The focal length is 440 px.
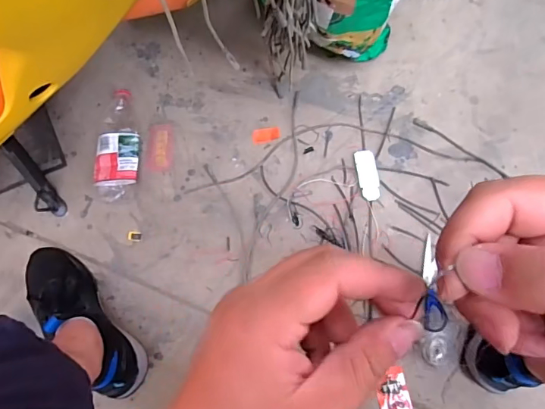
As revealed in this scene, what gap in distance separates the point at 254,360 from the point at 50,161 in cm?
71.6

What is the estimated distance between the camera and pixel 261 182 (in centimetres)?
78.9

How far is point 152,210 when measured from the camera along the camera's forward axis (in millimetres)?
772

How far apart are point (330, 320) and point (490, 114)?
0.759 meters

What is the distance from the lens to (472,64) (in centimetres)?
85.1

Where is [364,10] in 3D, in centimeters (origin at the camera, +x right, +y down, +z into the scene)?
(13.3, -28.3, 63.9)

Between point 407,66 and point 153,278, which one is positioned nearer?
point 153,278

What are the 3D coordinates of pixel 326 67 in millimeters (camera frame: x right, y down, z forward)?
(103, -267, 845)

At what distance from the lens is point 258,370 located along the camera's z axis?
0.166 m

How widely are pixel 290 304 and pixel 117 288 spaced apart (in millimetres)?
643

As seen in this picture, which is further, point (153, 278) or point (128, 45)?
point (128, 45)

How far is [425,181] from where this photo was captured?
79.4 centimetres

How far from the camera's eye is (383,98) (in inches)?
32.74

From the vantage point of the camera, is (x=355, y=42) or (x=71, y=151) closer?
(x=355, y=42)

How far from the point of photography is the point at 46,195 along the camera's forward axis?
750mm

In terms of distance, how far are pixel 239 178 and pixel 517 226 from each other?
25.17 inches

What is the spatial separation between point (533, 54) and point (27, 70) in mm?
885

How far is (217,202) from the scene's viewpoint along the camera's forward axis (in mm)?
776

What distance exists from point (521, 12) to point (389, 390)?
2.511ft

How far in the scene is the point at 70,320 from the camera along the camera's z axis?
23.86 inches

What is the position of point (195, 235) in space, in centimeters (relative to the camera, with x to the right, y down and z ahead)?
(-13.6, 5.4, 76.2)
